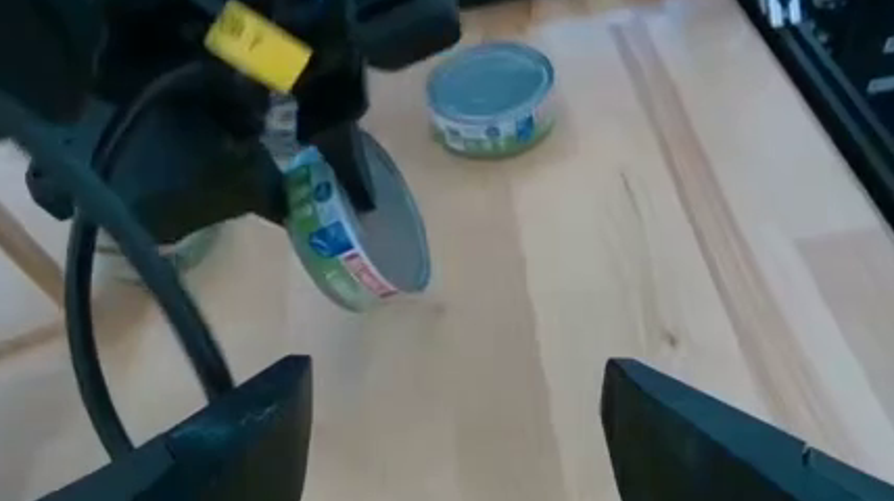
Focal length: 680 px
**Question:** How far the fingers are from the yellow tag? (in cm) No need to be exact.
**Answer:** 16 centimetres

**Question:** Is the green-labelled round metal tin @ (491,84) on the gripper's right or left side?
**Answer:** Right

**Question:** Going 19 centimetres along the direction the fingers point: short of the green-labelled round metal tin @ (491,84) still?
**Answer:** Yes

